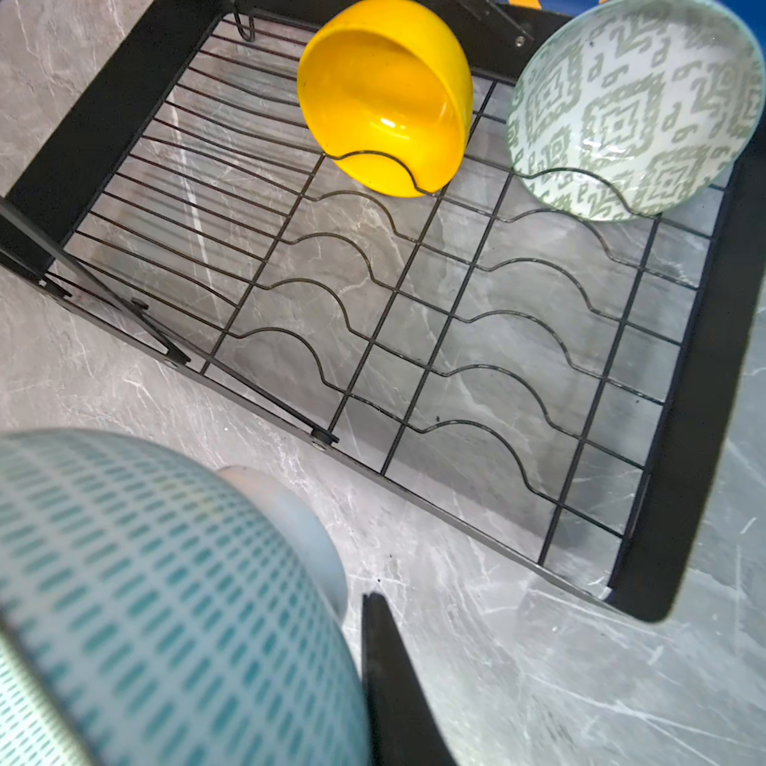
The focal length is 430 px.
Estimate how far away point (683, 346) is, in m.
0.237
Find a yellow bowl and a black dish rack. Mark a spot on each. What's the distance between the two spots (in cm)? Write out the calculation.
Yellow bowl: pixel (383, 75), depth ≈ 28.2 cm
Black dish rack: pixel (354, 309), depth ≈ 29.6 cm
Gap in the image plane ≈ 14.3 cm
Depth gap = 29.6 − 28.2 = 1.4 cm
Straight-line distance = √(gap in the image plane² + depth gap²) = √(14.3² + 1.4²) = 14.4 cm
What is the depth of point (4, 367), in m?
0.323
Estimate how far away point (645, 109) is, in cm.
26.6
